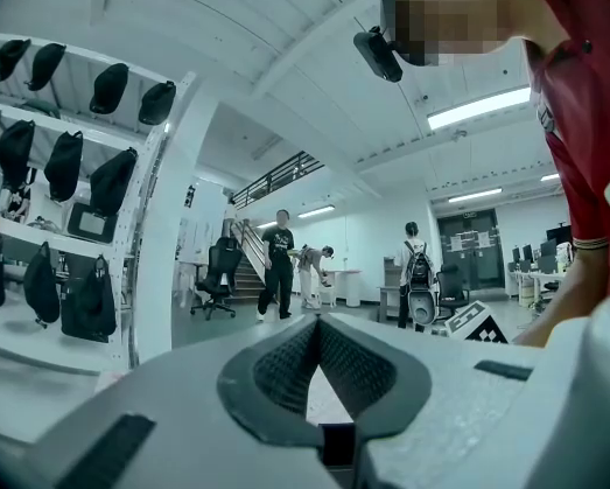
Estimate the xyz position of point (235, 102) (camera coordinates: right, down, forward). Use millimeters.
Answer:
(-738, -1441, 1416)

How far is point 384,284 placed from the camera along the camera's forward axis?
11.420ft

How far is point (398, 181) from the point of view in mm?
3343

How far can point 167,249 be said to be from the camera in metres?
1.01

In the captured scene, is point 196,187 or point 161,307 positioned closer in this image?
point 161,307

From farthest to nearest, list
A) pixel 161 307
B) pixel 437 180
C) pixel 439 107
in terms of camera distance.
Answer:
pixel 437 180 > pixel 439 107 > pixel 161 307

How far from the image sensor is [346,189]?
3.87m

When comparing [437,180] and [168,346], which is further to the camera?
[437,180]

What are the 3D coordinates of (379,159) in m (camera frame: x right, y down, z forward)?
(1.222, -1.388, 2.541)

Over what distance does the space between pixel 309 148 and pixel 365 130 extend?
840 millimetres

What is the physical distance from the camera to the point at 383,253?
3.59 metres

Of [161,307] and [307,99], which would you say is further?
[307,99]

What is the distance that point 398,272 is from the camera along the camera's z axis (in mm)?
3309

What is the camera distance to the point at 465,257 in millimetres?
4237

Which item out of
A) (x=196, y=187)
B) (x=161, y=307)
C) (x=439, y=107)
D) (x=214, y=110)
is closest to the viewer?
(x=161, y=307)

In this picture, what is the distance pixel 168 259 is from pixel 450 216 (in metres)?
6.70

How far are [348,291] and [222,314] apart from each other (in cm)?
263.6

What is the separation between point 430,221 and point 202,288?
14.573ft

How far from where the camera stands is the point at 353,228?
4.09 m

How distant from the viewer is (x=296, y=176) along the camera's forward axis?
4265 millimetres

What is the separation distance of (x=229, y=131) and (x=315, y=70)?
4.40m

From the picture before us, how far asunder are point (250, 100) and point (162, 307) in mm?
2037

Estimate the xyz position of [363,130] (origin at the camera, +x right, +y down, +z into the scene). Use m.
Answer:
(0.802, -1.579, 2.069)
